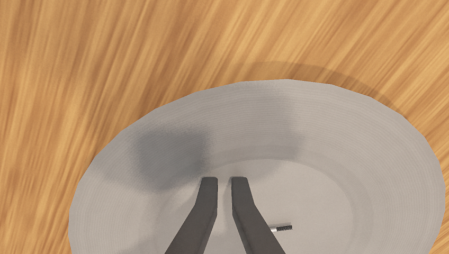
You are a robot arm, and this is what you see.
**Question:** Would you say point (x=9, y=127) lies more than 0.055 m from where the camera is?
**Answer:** Yes.

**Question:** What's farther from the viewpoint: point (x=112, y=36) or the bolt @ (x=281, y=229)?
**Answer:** Given point (x=112, y=36) and the bolt @ (x=281, y=229), the farther one from the lens is the bolt @ (x=281, y=229).

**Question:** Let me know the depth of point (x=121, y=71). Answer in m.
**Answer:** The distance between the lens and point (x=121, y=71) is 0.12 m.

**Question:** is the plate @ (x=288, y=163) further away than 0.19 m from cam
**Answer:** No.

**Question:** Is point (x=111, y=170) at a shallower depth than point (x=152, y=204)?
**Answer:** Yes.

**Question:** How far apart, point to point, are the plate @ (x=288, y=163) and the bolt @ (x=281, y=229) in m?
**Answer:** Measured in 3D, the distance from the plate @ (x=288, y=163) to the bolt @ (x=281, y=229) is 0.05 m.

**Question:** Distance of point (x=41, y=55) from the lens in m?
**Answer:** Judging by eye, point (x=41, y=55) is 0.11 m from the camera.

